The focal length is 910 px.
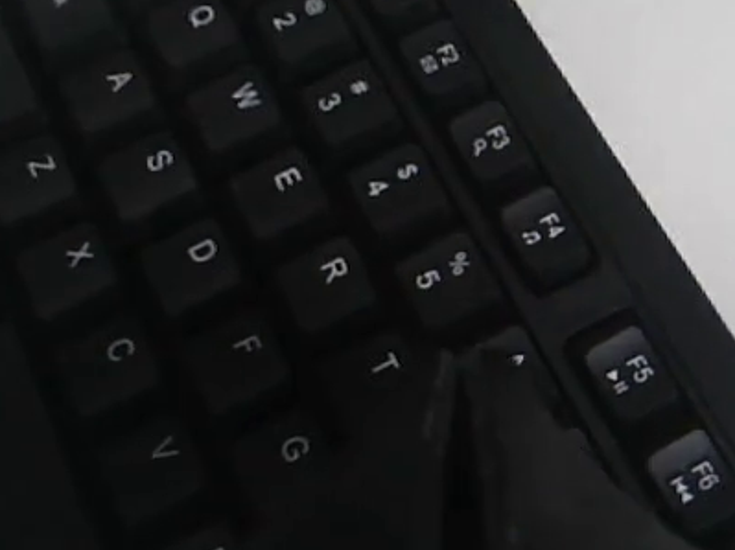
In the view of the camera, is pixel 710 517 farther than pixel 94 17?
No

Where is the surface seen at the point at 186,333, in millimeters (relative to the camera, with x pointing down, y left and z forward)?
(10, 30, 159)

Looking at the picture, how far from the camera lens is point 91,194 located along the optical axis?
16.7 centimetres

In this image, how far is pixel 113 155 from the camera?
0.550ft

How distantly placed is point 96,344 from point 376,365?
0.05 m

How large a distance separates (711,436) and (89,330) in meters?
0.10

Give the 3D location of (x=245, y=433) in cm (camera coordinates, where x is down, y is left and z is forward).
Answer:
(2.6, 2.0, 15.3)

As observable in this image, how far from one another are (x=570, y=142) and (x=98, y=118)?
0.09 m

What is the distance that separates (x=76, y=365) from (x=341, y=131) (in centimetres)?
6.0

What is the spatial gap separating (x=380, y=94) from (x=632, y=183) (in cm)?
4.9

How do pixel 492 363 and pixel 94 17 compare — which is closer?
pixel 492 363

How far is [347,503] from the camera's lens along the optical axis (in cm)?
7.9

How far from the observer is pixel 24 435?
15.8cm

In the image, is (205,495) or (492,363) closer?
(492,363)

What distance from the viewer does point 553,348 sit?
0.15 metres

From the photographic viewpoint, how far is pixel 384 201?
0.16 meters

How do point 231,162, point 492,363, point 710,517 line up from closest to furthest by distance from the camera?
1. point 492,363
2. point 710,517
3. point 231,162

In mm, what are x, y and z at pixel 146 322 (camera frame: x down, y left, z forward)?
(8, 37, 160)

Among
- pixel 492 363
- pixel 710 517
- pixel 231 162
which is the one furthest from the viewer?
pixel 231 162

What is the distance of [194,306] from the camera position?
15.9 centimetres

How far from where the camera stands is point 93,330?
0.527 ft

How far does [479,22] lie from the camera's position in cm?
16.9

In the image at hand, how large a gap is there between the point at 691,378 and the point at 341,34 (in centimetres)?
8.8
